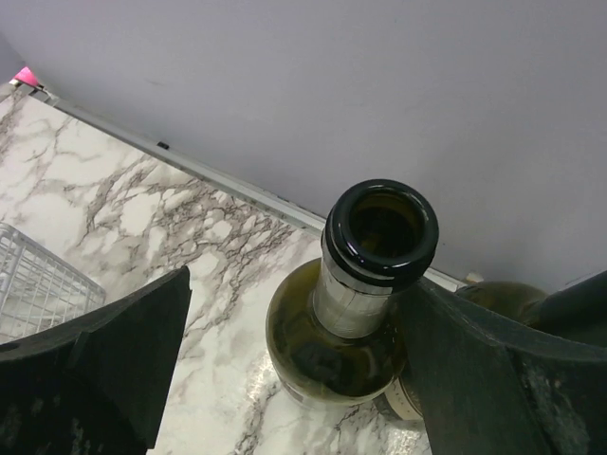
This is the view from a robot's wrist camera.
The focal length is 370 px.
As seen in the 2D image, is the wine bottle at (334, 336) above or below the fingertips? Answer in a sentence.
In the 2D image, the wine bottle at (334, 336) is below the fingertips.
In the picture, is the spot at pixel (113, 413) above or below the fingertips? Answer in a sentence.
The spot at pixel (113, 413) appears below the fingertips in the picture.
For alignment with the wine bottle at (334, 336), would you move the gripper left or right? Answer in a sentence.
Relative to my fingers, the wine bottle at (334, 336) is on my right.
